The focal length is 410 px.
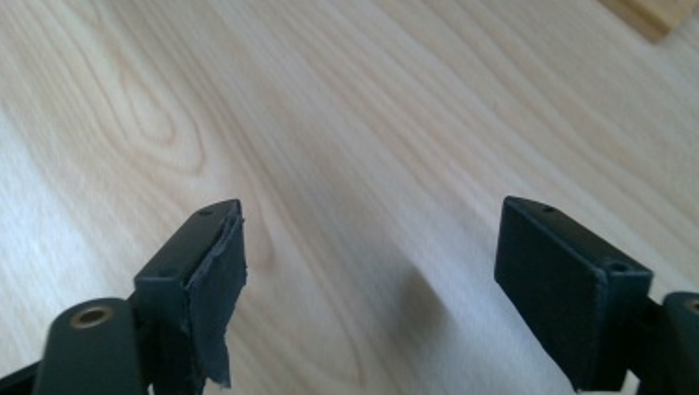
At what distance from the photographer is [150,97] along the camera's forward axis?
0.426 feet

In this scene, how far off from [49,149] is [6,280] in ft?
0.127

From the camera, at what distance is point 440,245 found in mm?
129

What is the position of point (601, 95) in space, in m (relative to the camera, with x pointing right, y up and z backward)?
(0.103, 0.042, -0.168)

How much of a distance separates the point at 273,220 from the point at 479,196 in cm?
7.0

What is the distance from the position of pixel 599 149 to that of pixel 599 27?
0.067m

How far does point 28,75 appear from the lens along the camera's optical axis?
12.5 cm

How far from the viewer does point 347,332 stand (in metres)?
0.114

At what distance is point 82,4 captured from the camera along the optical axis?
139mm

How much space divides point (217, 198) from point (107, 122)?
0.043m

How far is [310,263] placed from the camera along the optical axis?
119 millimetres

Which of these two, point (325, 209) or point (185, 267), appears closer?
point (185, 267)

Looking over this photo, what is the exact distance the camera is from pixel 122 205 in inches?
4.53

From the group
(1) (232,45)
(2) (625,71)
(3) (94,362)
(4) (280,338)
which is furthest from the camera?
(2) (625,71)

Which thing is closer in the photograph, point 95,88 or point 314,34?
point 95,88

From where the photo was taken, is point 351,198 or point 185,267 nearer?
point 185,267

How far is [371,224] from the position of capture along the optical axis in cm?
12.7

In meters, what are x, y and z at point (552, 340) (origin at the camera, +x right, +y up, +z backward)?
(0.039, -0.027, -0.078)

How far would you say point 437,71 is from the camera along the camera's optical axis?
0.157 m

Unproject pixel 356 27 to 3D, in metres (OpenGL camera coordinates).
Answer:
(0.003, 0.067, -0.158)

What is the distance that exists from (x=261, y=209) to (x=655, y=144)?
0.510ft

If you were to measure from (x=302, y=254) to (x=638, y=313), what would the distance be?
0.265 ft

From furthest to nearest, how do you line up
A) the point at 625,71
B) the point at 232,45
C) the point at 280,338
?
the point at 625,71, the point at 232,45, the point at 280,338
